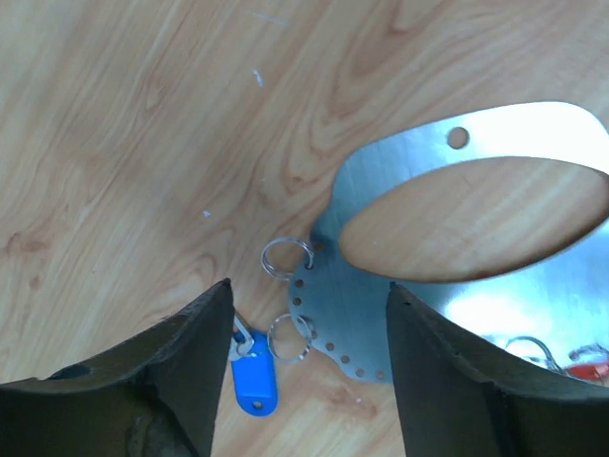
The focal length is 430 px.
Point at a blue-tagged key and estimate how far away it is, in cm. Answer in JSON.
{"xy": [252, 363], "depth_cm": 21.4}
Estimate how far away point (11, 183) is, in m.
0.204
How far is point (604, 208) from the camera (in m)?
0.176
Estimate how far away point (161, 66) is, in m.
0.180
